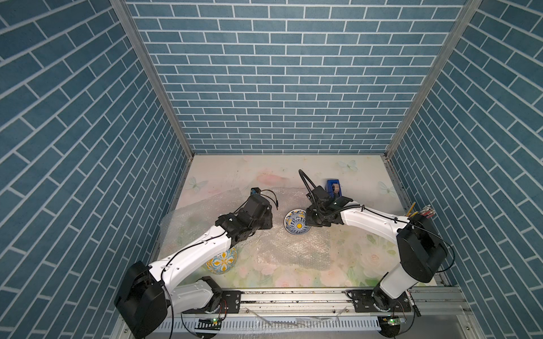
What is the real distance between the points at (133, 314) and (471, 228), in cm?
100.9
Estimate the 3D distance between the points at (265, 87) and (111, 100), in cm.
57.8
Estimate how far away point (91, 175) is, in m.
0.610
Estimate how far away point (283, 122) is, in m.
1.101
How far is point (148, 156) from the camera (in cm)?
88.0
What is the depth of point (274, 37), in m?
0.798
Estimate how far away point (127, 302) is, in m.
0.422
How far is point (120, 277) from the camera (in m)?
0.725
